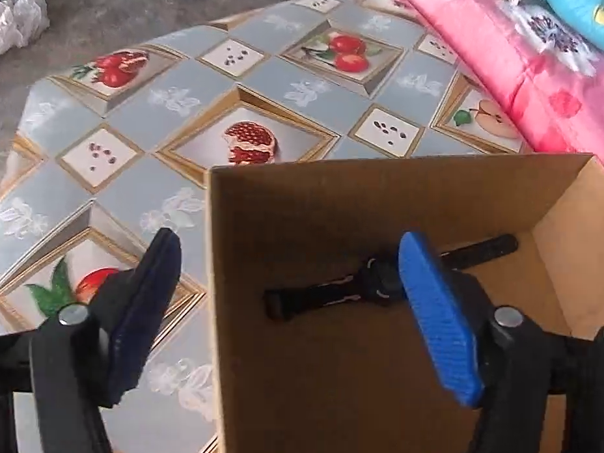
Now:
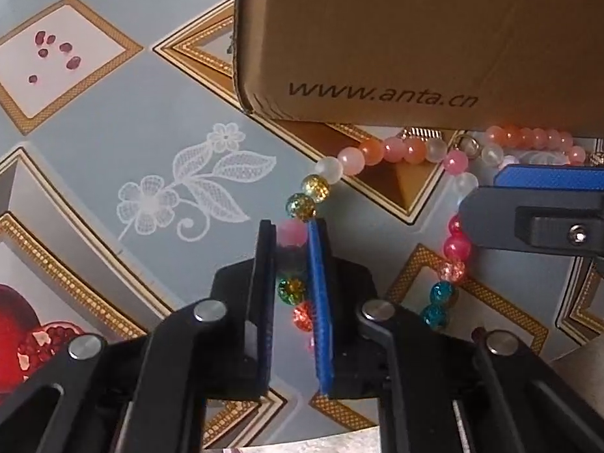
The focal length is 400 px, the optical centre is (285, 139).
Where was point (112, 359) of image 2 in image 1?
on the gripper
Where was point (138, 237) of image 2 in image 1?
out of view
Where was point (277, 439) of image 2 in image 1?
out of view
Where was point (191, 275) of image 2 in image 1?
out of view
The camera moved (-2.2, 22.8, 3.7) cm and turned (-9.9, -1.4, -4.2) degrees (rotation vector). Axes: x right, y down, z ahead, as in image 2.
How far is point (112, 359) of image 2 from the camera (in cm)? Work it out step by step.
In image 1: it moves with the camera, so can't triangulate
Depth ~ 6.7 cm
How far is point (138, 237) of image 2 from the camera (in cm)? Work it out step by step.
In image 1: out of view, so can't triangulate
Depth ~ 12.5 cm
